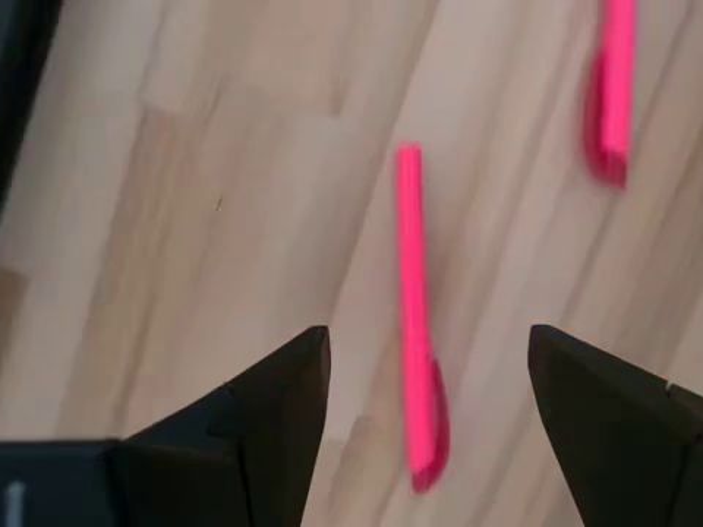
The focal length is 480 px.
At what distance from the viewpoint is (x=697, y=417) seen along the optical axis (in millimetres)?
60

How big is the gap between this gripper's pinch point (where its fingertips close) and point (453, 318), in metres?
0.08

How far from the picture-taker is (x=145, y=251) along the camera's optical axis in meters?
0.19

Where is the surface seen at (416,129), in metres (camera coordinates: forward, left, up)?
(0.183, -0.026, 0.052)

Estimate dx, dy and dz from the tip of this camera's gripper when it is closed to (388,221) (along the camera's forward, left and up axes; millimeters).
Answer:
(79, 4, 37)

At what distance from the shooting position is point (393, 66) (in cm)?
18.2

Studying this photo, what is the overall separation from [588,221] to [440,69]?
85 mm

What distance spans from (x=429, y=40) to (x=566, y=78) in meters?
0.06

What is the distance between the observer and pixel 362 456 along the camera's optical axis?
7.68 inches

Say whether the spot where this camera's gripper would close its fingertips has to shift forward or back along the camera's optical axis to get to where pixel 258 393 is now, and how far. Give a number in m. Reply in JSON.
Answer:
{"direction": "back", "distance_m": 0.035}

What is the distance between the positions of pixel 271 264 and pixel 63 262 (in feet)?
0.26

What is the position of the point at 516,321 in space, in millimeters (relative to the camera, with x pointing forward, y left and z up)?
(189, -68, -24)

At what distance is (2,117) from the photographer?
17.9cm

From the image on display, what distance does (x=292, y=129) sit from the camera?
0.18 m

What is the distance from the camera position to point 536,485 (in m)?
0.20

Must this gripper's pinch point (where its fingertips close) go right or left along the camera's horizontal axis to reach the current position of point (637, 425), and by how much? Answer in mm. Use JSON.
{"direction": "right", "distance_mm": 22}

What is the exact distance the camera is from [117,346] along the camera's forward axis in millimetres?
193

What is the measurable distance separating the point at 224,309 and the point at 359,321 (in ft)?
0.17

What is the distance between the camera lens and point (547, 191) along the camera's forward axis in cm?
18.4

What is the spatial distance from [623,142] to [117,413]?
0.22m

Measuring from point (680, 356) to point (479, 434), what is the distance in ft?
0.30

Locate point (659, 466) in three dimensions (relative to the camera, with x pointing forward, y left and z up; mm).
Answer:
(60, -42, -27)
